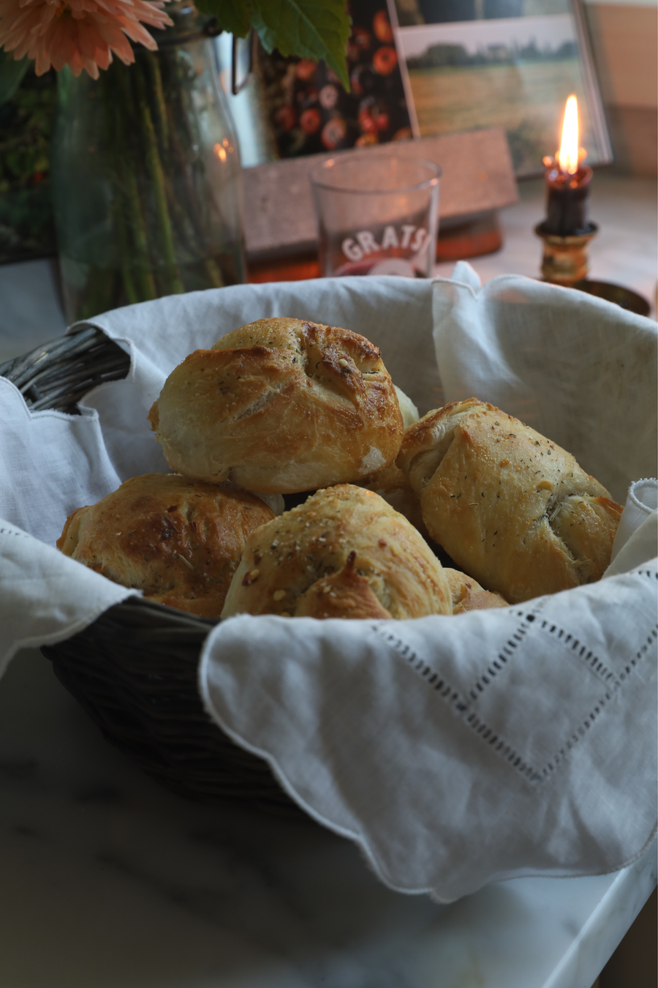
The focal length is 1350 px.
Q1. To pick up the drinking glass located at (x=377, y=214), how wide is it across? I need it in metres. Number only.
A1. 0.079

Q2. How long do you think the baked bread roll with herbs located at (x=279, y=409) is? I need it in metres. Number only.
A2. 0.111

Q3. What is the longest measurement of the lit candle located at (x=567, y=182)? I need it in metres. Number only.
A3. 0.090

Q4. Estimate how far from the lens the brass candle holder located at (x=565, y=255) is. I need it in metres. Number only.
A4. 0.868

